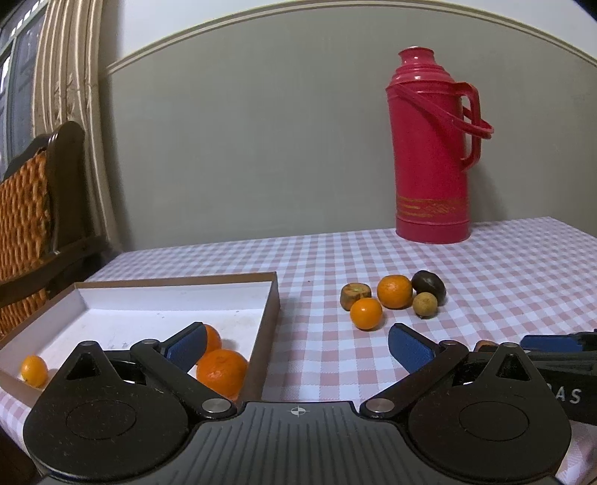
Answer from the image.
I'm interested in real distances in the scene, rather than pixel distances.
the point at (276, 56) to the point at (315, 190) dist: 12.6 inches
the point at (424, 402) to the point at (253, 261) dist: 16.9 inches
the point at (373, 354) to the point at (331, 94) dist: 20.2 inches
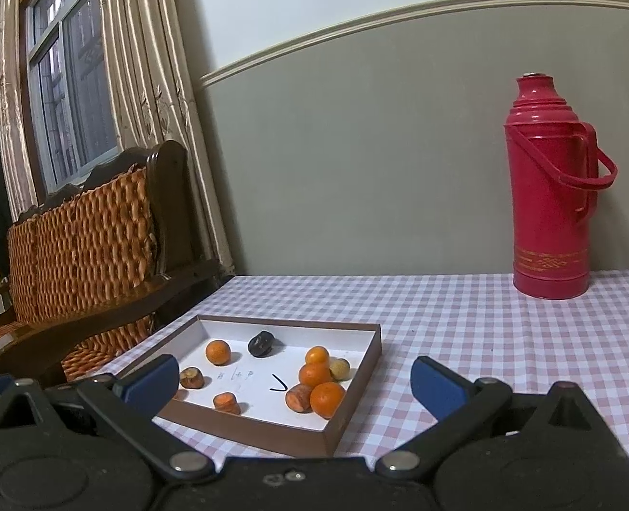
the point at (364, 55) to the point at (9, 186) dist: 82.5 inches
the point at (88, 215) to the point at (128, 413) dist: 45.0 inches
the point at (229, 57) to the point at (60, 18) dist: 52.1 inches
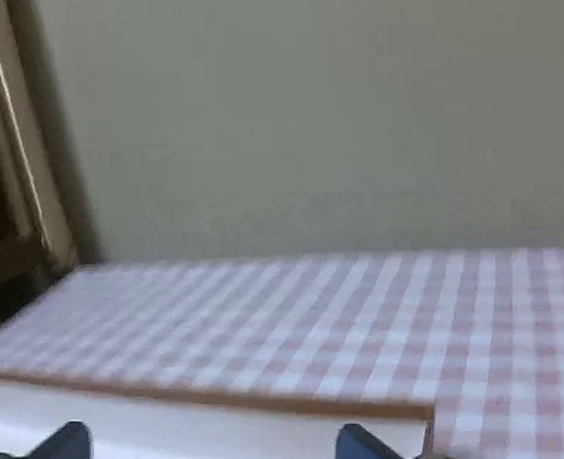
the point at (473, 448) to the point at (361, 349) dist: 4.9 inches
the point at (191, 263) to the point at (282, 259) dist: 4.5 inches
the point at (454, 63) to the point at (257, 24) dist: 7.8 inches
